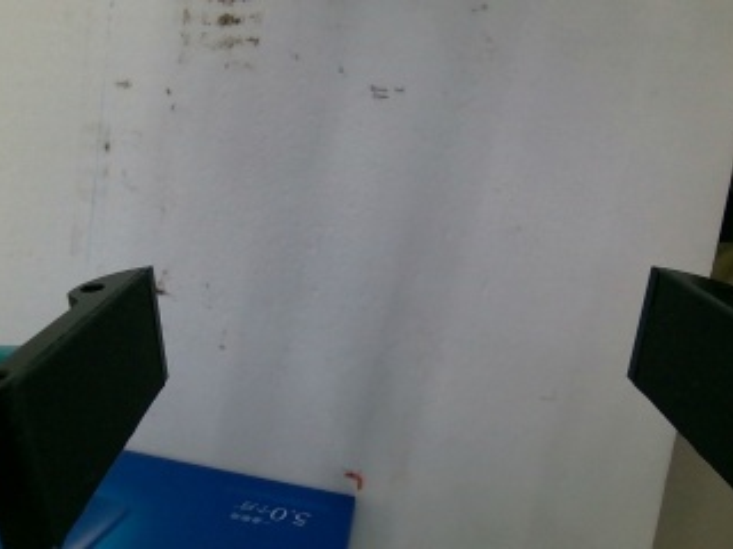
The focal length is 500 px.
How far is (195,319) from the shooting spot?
0.810 feet

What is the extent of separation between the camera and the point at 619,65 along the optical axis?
22.6cm

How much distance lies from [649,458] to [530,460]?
5.5cm

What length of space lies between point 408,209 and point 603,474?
0.157 meters

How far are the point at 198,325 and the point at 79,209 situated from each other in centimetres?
8.5

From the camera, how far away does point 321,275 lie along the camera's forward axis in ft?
0.791

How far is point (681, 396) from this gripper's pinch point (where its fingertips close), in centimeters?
5.7

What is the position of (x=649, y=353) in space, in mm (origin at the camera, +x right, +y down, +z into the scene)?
(52, 15, 93)

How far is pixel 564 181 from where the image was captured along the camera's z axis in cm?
23.1

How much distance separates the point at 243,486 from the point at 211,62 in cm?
20.7

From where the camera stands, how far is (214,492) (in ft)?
0.763

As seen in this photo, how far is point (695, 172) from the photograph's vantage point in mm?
227

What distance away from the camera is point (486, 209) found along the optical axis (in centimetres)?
23.4

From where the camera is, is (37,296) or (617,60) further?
(37,296)

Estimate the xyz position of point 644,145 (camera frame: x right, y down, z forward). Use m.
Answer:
(0.126, -0.059, 0.228)

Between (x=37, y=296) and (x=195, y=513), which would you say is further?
(x=37, y=296)

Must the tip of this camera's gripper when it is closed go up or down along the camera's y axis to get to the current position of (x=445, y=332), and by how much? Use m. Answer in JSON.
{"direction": "down", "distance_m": 0.020}

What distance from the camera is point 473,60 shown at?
0.230 metres

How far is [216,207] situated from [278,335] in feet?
0.230

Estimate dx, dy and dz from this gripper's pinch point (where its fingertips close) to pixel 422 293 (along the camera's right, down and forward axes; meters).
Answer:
(0.020, 0.002, 0.125)

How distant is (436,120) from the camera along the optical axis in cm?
23.3

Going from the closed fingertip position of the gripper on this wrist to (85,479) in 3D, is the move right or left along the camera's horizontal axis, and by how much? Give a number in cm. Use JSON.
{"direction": "left", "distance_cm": 4.7}

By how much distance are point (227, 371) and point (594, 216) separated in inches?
7.51

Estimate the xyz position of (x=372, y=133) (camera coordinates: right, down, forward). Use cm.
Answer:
(0.2, -6.7, 23.5)
